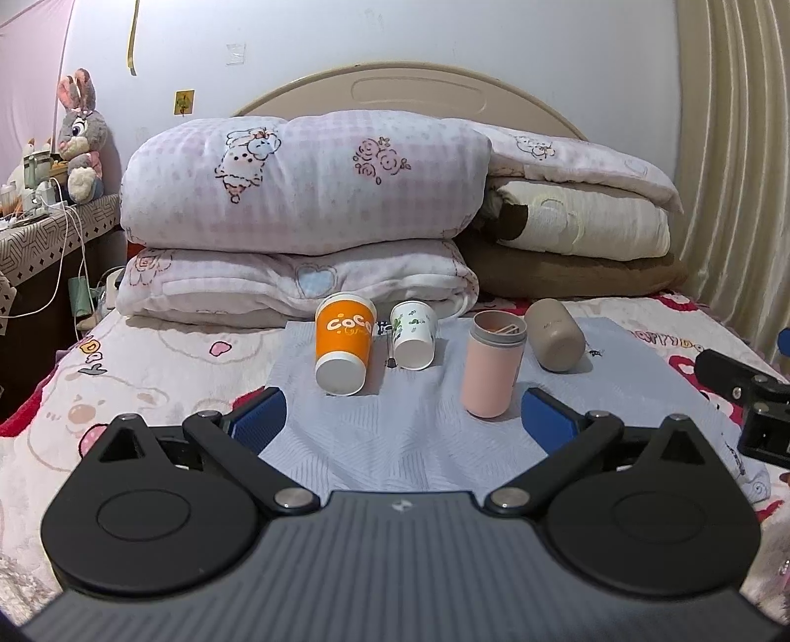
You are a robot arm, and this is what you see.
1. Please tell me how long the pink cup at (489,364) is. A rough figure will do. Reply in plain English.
That's around 0.12 meters.
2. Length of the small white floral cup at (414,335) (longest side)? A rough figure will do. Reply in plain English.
It's 0.10 meters long.
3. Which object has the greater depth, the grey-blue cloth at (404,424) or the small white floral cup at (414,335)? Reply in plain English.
The more distant is the small white floral cup.
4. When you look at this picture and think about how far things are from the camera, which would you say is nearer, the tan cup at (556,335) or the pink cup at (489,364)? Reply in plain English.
Pretty sure it's the pink cup.
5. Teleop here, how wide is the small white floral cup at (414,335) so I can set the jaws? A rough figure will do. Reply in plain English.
Approximately 0.06 meters.
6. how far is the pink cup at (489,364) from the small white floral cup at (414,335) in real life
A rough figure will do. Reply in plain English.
It comes to 0.13 meters.
